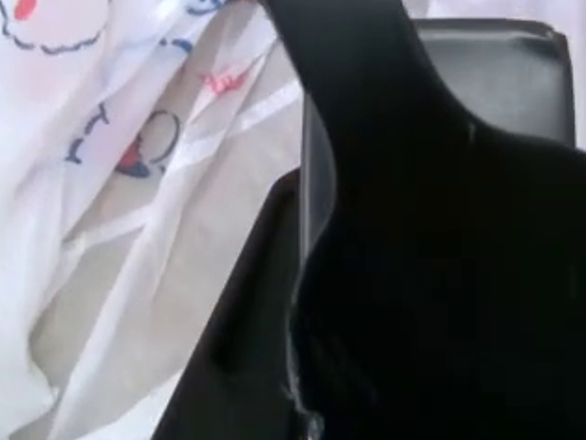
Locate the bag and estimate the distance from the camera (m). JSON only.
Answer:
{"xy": [43, 221], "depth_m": 0.273}

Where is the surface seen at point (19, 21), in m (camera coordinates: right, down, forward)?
(-0.098, -0.072, 0.229)

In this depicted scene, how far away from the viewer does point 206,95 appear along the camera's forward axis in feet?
0.95

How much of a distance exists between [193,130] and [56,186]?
63 mm

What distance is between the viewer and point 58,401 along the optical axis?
282 millimetres

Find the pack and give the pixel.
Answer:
(509,64)

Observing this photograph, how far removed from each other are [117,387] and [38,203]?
0.283 feet

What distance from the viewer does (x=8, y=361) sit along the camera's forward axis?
27.1cm

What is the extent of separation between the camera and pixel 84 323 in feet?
0.94

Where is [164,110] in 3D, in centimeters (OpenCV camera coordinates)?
(-5.8, -5.0, 28.6)

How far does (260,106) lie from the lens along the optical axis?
28.9cm

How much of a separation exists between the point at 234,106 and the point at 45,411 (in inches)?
6.32

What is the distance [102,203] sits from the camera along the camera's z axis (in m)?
0.28

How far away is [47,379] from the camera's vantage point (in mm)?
286

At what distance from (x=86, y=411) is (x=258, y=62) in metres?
0.18

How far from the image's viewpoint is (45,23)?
23.7 centimetres
